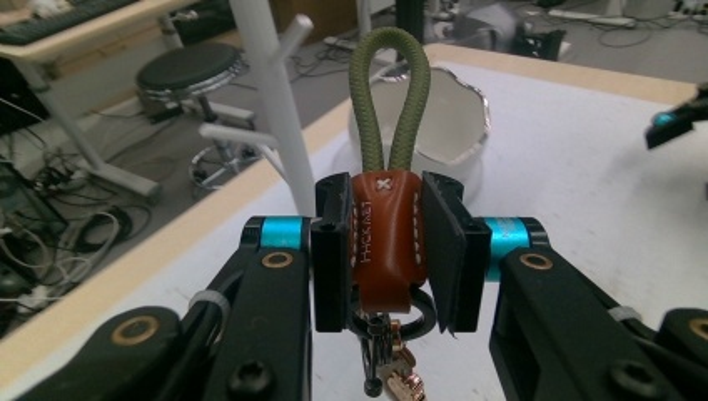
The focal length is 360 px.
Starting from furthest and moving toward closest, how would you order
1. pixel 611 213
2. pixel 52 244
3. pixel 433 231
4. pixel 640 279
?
pixel 52 244 > pixel 611 213 > pixel 640 279 > pixel 433 231

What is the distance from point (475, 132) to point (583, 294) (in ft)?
1.037

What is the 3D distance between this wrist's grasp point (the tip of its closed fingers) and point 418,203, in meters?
0.019

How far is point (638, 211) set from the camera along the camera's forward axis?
343 millimetres

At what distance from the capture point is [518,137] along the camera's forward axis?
44.9 cm

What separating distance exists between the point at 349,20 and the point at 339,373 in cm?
276.5

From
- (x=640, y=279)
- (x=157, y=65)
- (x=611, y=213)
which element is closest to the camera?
(x=640, y=279)

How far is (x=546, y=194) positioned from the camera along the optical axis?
37.1 cm

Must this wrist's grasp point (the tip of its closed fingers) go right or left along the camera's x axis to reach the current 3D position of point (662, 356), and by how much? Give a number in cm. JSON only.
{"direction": "right", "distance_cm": 3.8}

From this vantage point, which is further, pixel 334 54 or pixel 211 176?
pixel 334 54

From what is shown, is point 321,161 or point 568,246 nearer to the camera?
point 568,246

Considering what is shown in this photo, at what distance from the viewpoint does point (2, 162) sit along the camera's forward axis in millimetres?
1168

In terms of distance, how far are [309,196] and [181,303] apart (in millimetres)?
157

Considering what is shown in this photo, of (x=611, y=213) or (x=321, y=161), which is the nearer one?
(x=611, y=213)

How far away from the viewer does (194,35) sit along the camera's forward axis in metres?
2.229

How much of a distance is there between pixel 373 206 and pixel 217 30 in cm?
264.8

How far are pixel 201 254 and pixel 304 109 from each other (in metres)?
1.615

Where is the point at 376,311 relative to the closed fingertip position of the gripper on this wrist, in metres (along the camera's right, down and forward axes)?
(-0.004, 0.020, -0.023)

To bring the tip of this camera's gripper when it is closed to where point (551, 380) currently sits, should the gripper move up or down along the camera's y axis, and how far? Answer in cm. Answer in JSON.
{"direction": "down", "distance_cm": 1.9}

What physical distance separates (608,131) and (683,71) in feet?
6.725

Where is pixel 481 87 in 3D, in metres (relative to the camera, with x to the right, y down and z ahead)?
(0.193, -0.171, 0.548)

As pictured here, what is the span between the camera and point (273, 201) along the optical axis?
40.6 cm

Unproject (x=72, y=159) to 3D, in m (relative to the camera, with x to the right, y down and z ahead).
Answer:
(-1.270, -0.186, 1.620)

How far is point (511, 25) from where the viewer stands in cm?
191.7

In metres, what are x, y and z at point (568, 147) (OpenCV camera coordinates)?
(0.251, -0.062, 0.423)

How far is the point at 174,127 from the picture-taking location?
182.0cm

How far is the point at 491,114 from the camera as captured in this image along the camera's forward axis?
49.6 cm
